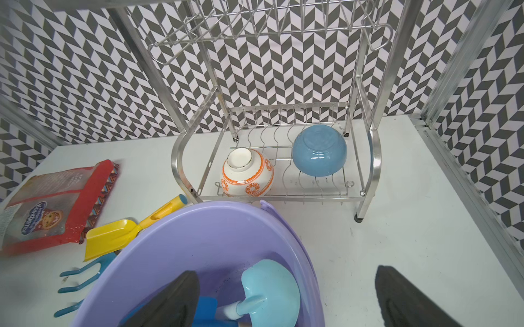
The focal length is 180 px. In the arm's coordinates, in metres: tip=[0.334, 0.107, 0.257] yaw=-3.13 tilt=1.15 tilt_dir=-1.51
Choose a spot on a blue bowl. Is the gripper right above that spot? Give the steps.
Blue bowl: at (319, 145)
Where the gripper would land: (292, 303)
Error right in the picture ≈ 0.062 m
Error up in the picture ≈ 0.233 m
Picture right, in the arm's axes = (cos(yaw), sin(yaw)) = (cos(-3.13), sin(-3.13)) = (-1.000, -0.012)
Picture up, in the arm's axes = (-sin(yaw), cos(yaw)) = (0.012, -1.000)
Move = error right × picture right + error up × picture up = 0.062 × (-1.000, -0.012) + 0.233 × (0.012, -1.000) = (-0.059, -0.234) m
Target = tip + move = (0.334, 0.107) + (-0.059, -0.234) = (0.275, -0.127) m
Distance to move = √((-0.059)² + (-0.234)²) = 0.241 m
Lined up (within 0.02 m)? 0.241 ≥ 0.02, so no
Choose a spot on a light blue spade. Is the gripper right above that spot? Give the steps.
Light blue spade: at (271, 302)
Where the gripper would land: (292, 303)
Error right in the picture ≈ -0.022 m
Error up in the picture ≈ 0.000 m
Picture right, in the arm's axes = (cos(yaw), sin(yaw)) = (cos(-3.13), sin(-3.13)) = (-1.000, -0.012)
Picture up, in the arm's axes = (-sin(yaw), cos(yaw)) = (0.012, -1.000)
Move = error right × picture right + error up × picture up = -0.022 × (-1.000, -0.012) + 0.000 × (0.012, -1.000) = (0.022, 0.000) m
Target = tip + move = (0.334, 0.107) + (0.022, 0.000) = (0.356, 0.107) m
Distance to move = √(0.022² + 0.000²) = 0.022 m
Lined up (within 0.02 m)? 0.022 ≥ 0.02, so no
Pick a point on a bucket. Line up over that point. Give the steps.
Bucket: at (215, 237)
Where the gripper would land: (292, 303)
Error right in the picture ≈ -0.091 m
Error up in the picture ≈ 0.063 m
Picture right, in the arm's axes = (cos(yaw), sin(yaw)) = (cos(-3.13), sin(-3.13)) = (-1.000, -0.012)
Picture up, in the arm's axes = (-sin(yaw), cos(yaw)) = (0.012, -1.000)
Move = error right × picture right + error up × picture up = -0.091 × (-1.000, -0.012) + 0.063 × (0.012, -1.000) = (0.092, -0.062) m
Target = tip + move = (0.334, 0.107) + (0.092, -0.062) = (0.426, 0.045) m
Distance to move = √(0.092² + (-0.062)²) = 0.111 m
Already lined up (within 0.02 m)? 0.111 ≥ 0.02, so no
